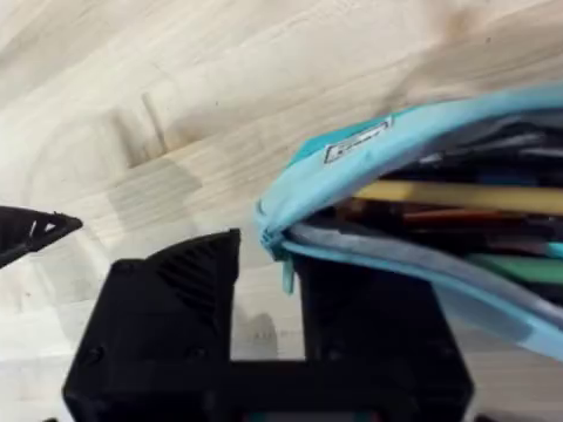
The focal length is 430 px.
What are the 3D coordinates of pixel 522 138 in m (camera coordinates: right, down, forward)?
(0.106, -0.032, 0.192)

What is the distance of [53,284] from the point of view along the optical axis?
1.241 feet

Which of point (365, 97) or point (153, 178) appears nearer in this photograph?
point (365, 97)

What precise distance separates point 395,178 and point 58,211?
0.959 ft

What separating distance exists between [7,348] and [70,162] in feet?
0.739

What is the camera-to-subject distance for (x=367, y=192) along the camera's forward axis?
0.215 m

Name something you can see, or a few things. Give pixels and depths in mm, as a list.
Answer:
- bag [446, 223]: 211 mm
- yellow pen [469, 198]: 190 mm

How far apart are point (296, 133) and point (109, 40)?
0.163 metres

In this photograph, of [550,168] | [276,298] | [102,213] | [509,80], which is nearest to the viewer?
[550,168]

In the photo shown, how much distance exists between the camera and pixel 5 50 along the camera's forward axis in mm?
358

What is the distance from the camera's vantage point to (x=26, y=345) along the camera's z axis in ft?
1.349

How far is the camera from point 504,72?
0.206 meters

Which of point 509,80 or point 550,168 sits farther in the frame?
point 509,80

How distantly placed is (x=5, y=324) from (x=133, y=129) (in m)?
0.268

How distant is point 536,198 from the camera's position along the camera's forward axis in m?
0.171

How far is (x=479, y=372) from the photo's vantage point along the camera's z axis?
0.235 meters

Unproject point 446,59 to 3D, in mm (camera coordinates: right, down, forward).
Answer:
(82, -76, 216)

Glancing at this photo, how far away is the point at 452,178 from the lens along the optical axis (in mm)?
202
